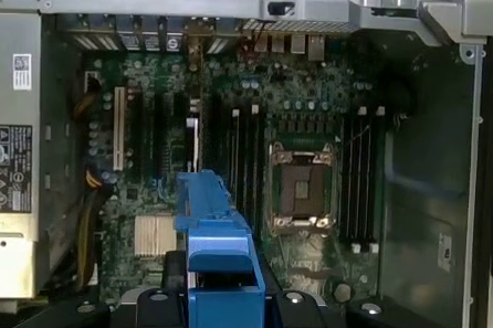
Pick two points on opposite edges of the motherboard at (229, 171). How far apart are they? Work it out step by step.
Physical size ≈ 31.5 cm
Opposite edges: (86, 171), (380, 171)
Apparent size = 380 - 86 = 294 px
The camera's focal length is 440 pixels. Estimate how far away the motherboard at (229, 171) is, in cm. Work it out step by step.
Distance from the camera = focal length * physical size / apparent size = 440 * 31.5 / 294 = 47.1 cm
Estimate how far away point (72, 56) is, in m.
0.409
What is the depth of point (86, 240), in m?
0.386
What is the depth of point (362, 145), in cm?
47.1
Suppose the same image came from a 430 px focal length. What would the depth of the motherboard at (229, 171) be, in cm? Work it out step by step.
Distance from the camera = focal length * physical size / apparent size = 430 * 31.5 / 294 = 46.1 cm
